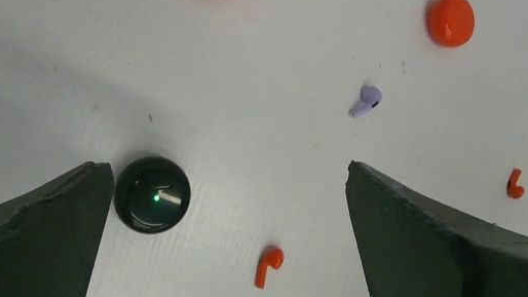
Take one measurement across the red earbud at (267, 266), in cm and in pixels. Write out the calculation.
Physical size ~ 3.2 cm
Endpoints: (258, 287), (277, 247)
Size in pixels = sqrt((277 - 258)**2 + (287 - 247)**2) = 44 px
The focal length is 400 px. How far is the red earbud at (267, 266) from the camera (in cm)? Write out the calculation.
Distance from the camera = focal length * physical size / size in pixels = 400 * 3.2 / 44 = 29.1 cm
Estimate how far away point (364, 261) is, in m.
0.128
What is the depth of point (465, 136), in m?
0.400
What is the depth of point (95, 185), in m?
0.134
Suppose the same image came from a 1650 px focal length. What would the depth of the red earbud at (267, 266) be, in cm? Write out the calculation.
Distance from the camera = focal length * physical size / size in pixels = 1650 * 3.2 / 44 = 120.0 cm
